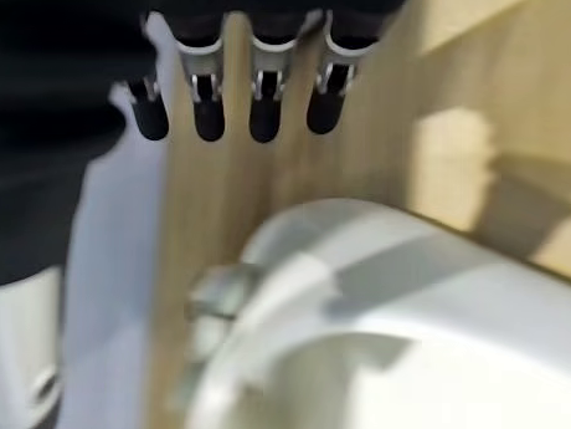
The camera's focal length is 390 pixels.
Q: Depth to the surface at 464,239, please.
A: That's 5.7in.
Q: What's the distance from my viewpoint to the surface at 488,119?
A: 5.6in.
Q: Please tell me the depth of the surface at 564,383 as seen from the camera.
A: It's roughly 3.7in from the lens.
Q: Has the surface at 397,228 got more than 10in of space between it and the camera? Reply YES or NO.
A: NO.
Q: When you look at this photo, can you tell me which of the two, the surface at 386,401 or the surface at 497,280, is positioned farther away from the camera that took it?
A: The surface at 386,401 is further away.
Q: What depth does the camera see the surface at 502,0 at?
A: About 5.4in from the camera.
